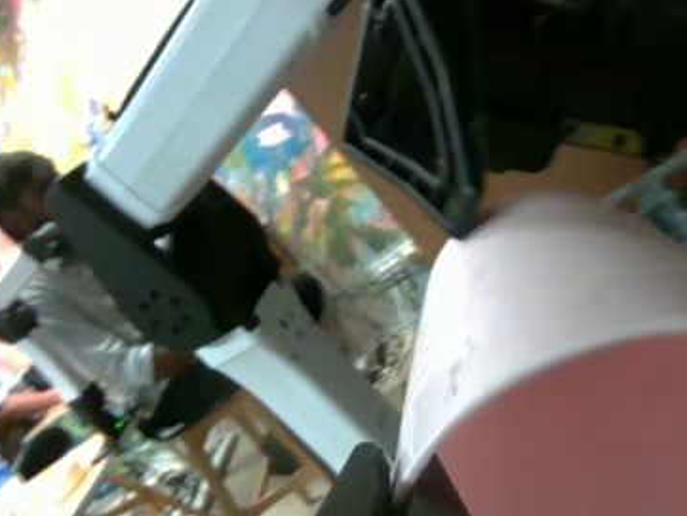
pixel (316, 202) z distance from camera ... 2.663 metres
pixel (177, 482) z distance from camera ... 2.781 metres
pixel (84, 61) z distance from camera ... 2.662 metres
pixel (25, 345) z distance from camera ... 1.688 metres
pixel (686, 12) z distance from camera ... 0.172 metres
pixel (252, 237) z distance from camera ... 0.426 metres
